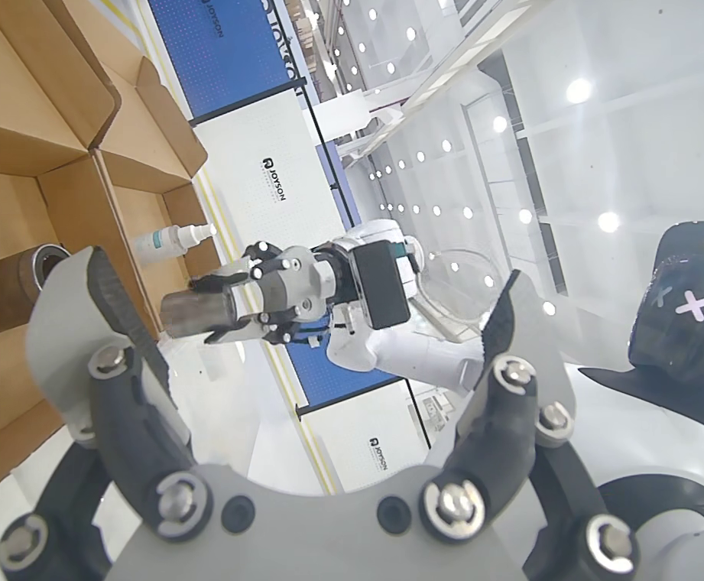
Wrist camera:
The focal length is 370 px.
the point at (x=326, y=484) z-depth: 3.8 meters
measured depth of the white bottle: 0.4 meters
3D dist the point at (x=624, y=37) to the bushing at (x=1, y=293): 4.2 meters
